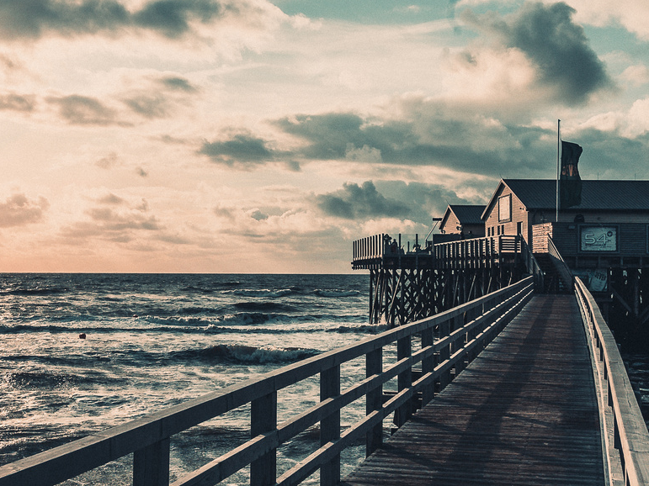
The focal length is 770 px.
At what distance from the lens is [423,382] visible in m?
9.31

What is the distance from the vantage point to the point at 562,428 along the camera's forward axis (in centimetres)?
869

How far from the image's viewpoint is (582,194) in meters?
43.4

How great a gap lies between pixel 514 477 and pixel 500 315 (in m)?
12.0

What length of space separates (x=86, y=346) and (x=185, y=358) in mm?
6531

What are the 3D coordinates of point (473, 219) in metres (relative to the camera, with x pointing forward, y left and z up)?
(56.57, -10.75, 1.76)

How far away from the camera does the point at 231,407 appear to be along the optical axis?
429cm

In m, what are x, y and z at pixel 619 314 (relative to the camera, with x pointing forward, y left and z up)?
(34.95, -12.99, -3.17)

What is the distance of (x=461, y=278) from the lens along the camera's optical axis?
39.2 m

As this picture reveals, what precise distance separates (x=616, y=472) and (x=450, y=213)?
55.0m

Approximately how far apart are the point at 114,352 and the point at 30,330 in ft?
45.6

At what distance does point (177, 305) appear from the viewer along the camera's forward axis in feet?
247

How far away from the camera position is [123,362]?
31.1m

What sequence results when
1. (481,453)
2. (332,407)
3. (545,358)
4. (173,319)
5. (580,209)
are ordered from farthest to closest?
(173,319)
(580,209)
(545,358)
(481,453)
(332,407)

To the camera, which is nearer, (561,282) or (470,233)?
(561,282)

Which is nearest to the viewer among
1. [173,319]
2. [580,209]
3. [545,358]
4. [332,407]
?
[332,407]

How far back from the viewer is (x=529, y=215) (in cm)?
4235

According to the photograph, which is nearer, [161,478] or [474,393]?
[161,478]

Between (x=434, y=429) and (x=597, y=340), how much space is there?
220 cm

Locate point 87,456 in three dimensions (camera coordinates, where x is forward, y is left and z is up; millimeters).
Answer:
(2922, 900, -812)

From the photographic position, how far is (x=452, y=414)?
938cm

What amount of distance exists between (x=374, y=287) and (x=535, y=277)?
2037 cm

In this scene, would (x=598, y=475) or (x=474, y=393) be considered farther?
(x=474, y=393)
